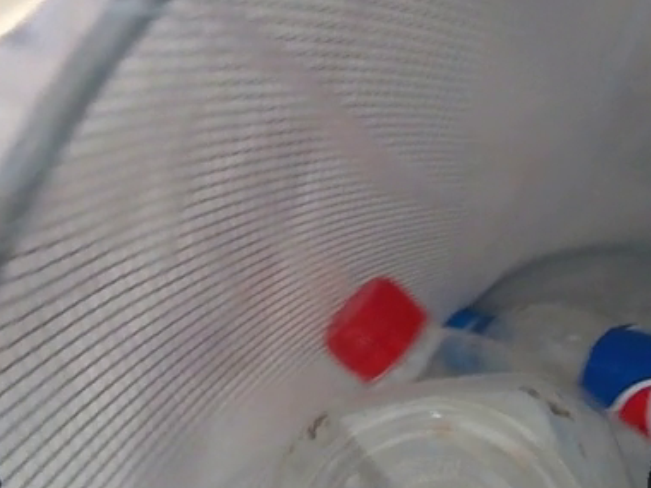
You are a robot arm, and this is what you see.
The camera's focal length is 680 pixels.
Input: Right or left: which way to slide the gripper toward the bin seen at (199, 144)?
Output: left
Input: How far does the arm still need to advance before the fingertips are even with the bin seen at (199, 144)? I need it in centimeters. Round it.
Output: 5 cm
